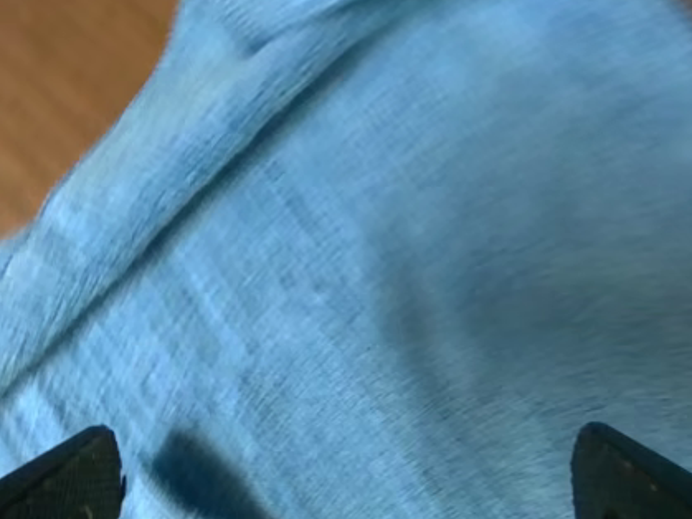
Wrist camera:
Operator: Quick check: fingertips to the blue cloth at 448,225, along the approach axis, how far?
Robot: approximately 3.2in
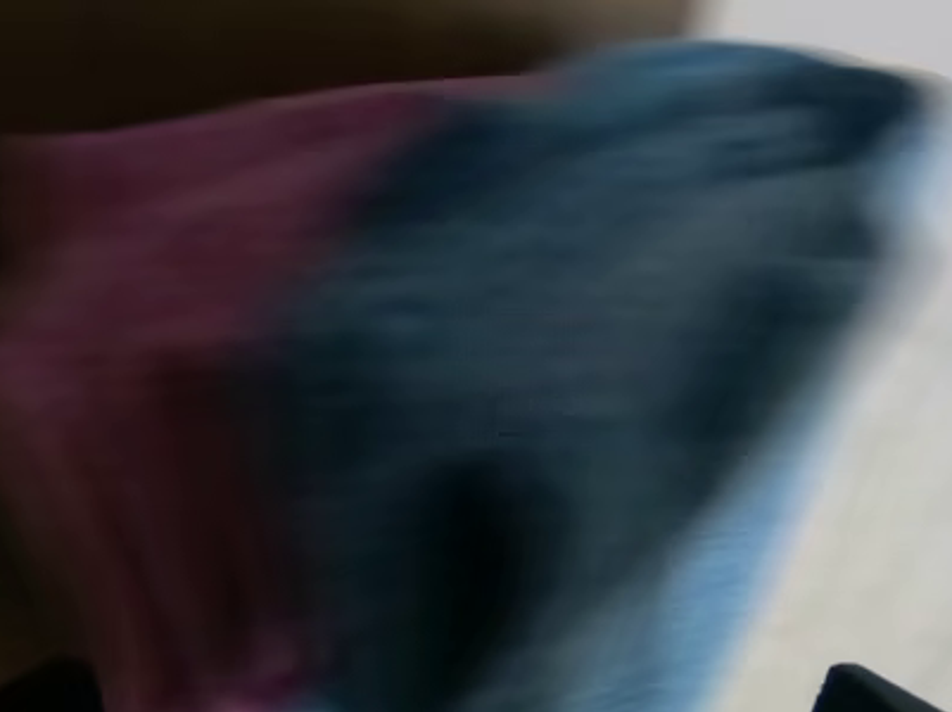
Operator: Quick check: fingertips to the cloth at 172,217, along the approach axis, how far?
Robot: approximately 1.0in
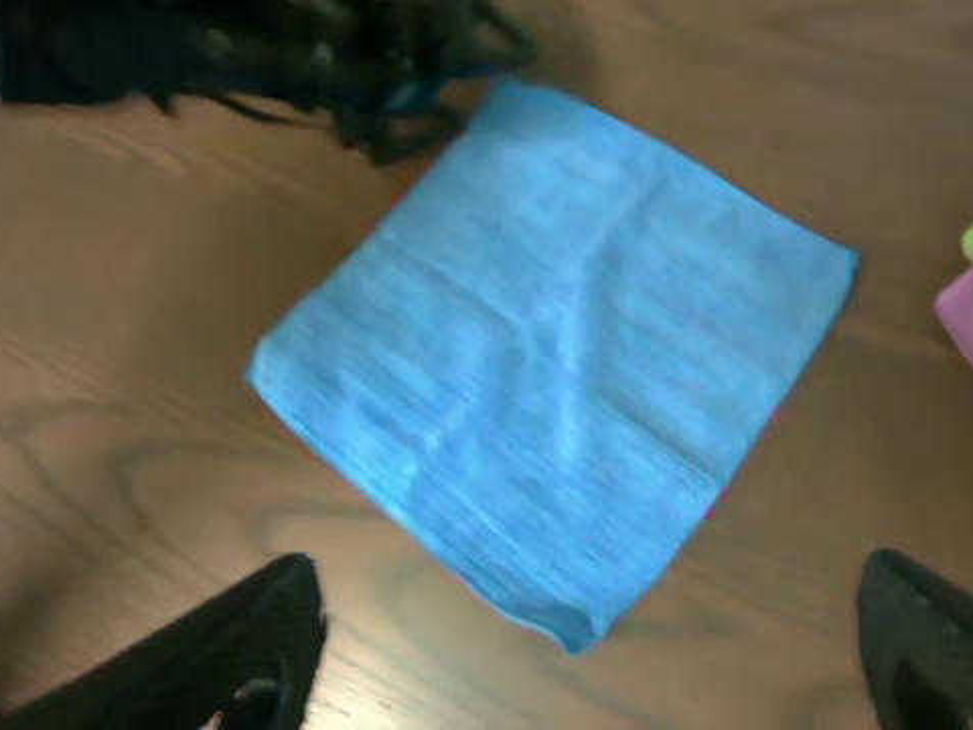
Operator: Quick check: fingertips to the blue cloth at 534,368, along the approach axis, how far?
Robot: approximately 12.0in
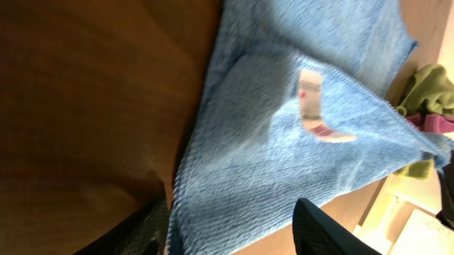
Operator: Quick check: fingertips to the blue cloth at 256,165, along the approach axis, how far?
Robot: approximately 1.3in
